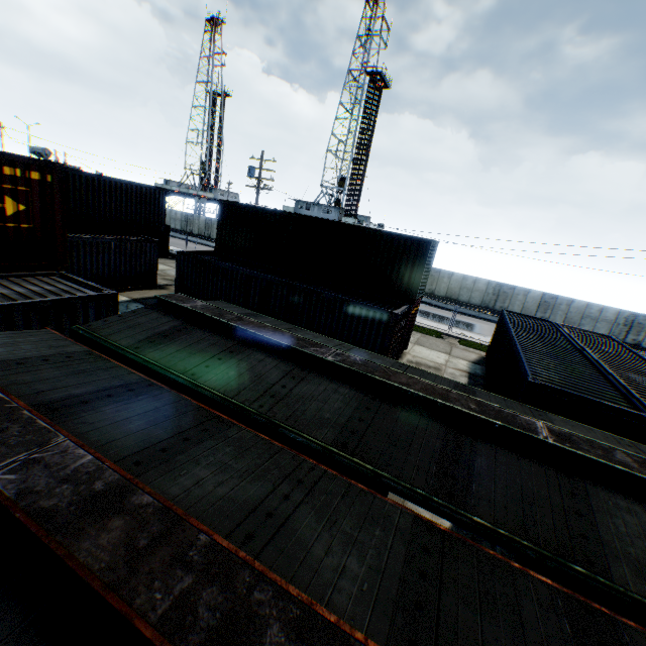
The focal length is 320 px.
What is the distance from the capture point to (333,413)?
159 inches

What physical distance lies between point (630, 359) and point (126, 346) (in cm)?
1754

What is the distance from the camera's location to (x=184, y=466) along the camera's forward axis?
2.73 m

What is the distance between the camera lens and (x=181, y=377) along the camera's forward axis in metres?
4.37

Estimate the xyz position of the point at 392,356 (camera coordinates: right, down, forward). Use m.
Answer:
(3.11, 1.52, 14.51)

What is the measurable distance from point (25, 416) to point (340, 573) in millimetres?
2745

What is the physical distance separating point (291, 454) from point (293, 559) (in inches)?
46.6

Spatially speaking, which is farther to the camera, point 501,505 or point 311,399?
point 311,399

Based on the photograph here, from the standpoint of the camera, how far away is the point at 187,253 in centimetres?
1697

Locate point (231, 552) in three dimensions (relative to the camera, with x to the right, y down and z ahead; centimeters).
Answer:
(-54, 136, 191)

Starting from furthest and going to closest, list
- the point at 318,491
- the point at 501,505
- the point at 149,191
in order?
the point at 149,191
the point at 501,505
the point at 318,491

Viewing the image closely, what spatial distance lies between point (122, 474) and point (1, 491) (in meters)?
0.64

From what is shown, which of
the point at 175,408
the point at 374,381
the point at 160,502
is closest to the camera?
the point at 160,502

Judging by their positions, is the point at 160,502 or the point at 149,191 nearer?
the point at 160,502

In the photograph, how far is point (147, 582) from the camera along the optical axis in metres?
1.69

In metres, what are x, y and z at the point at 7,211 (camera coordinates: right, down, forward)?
(-8.05, -2.85, 8.24)

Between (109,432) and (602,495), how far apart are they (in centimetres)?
494

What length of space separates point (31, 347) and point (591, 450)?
7.03 meters

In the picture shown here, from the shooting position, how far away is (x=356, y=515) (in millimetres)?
2684

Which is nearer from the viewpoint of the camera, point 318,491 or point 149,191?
point 318,491

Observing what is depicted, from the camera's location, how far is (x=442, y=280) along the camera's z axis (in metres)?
35.3

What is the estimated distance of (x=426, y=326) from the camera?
2392 centimetres

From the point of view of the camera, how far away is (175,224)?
5078 centimetres
